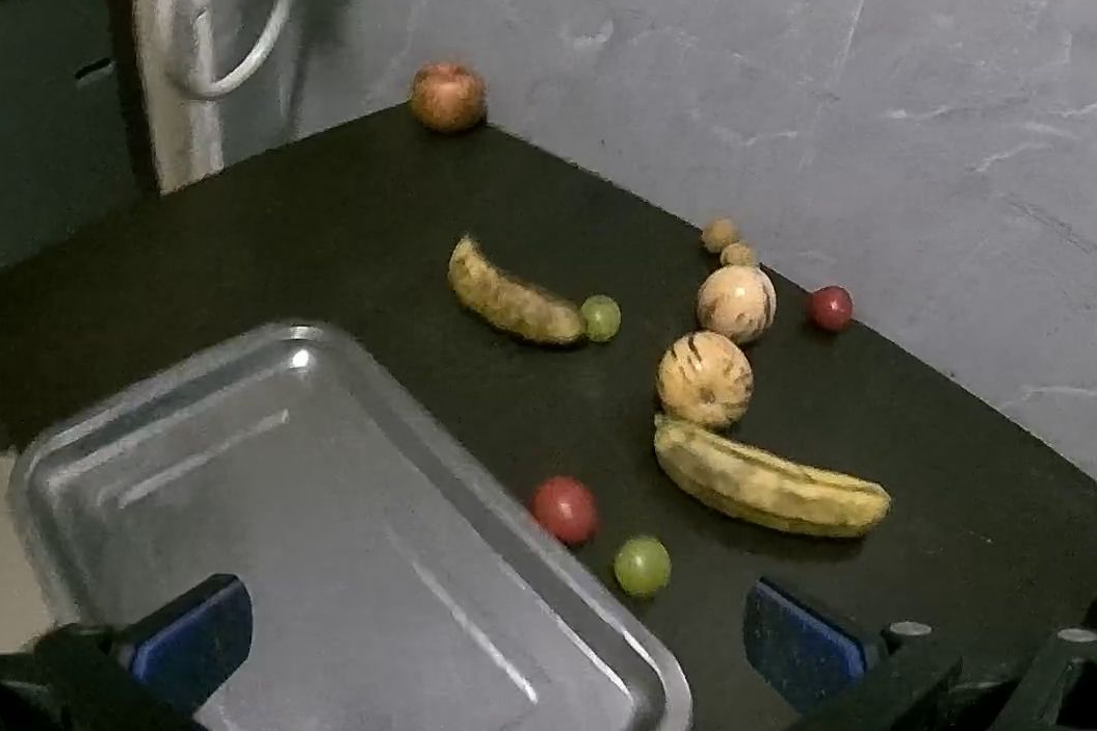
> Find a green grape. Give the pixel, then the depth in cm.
[642, 566], 33.8 centimeters
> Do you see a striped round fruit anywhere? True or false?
True.
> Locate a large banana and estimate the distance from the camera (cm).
[771, 487], 36.1 centimeters
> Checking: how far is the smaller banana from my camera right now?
About 44.6 centimeters.
